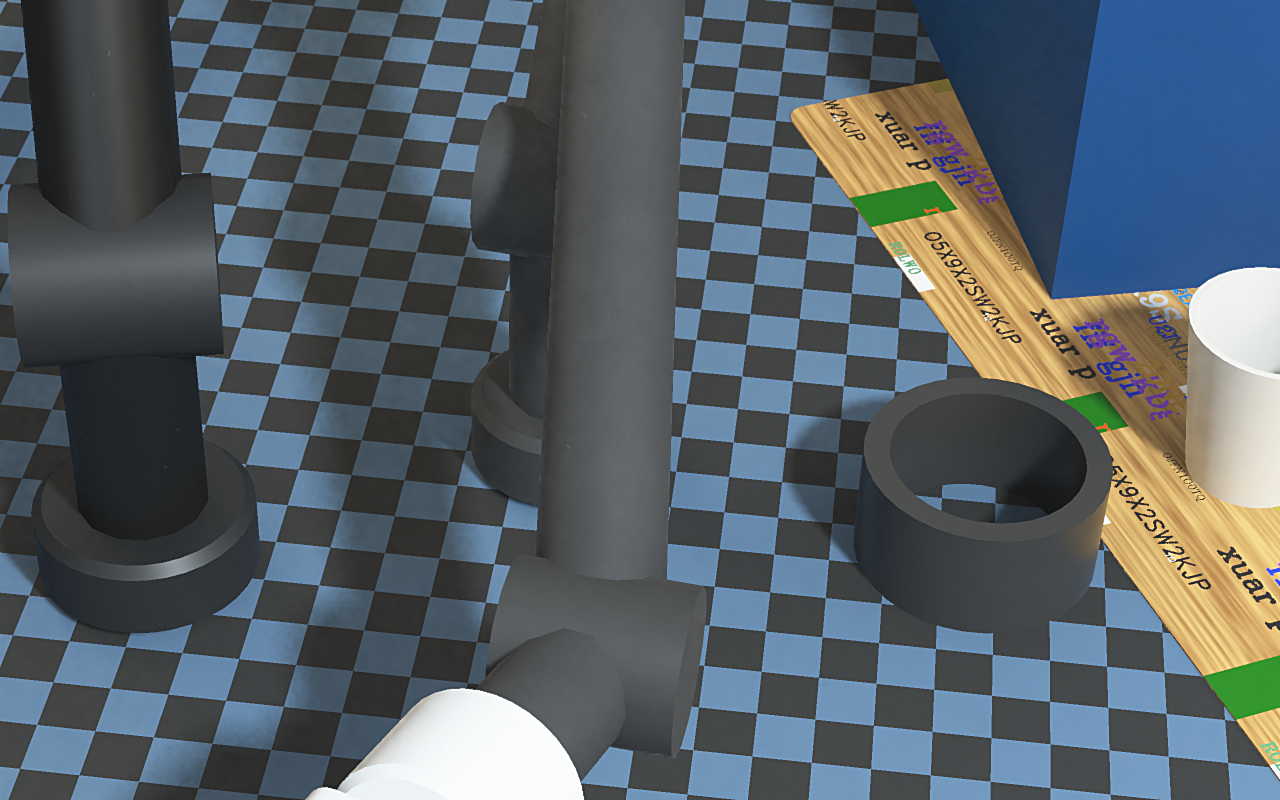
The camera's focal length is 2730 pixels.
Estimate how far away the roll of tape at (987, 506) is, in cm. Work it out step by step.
Actual size ≈ 9.4 cm
Endpoints: (859, 482), (1102, 528)
Size in the image = √((1102 − 859)² + (528 − 482)²) = 247 px
Distance from the camera = focal length × actual size / size in the image = 2730 × 9.4 / 247 = 103.9 cm
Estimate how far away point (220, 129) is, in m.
1.28
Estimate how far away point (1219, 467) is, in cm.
109.4
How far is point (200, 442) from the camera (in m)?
1.01
